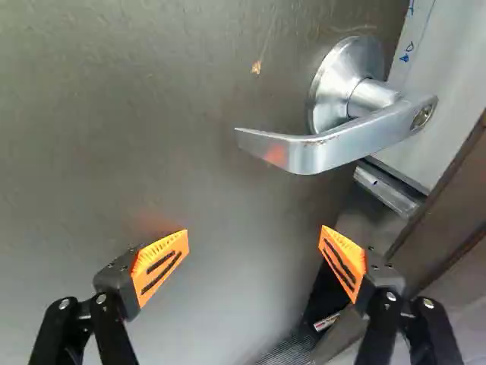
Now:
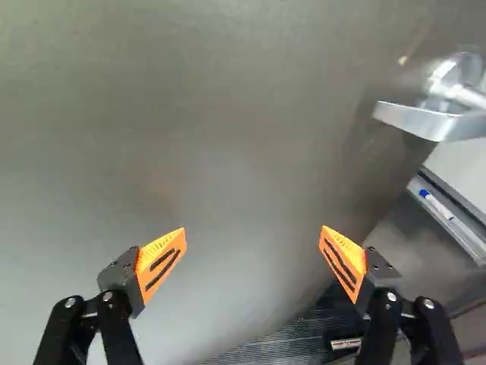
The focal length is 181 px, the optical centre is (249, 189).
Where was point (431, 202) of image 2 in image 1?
[358, 173]
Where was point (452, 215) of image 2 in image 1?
[376, 180]
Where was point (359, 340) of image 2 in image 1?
[337, 315]
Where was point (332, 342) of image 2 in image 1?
[315, 325]
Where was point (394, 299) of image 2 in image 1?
on the gripper
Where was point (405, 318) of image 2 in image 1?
on the gripper
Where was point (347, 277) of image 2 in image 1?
on the gripper
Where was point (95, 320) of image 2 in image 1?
on the gripper
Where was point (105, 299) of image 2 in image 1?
on the gripper
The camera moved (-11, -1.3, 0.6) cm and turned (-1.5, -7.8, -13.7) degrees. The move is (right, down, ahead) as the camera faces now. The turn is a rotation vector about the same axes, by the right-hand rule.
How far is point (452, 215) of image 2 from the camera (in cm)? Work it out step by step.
In image 1: (376, 180)
Lens distortion: too large to triangulate
Depth ≈ 49.5 cm
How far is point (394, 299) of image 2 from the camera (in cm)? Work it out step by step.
In image 1: it moves with the camera, so can't triangulate
Depth ≈ 10.2 cm
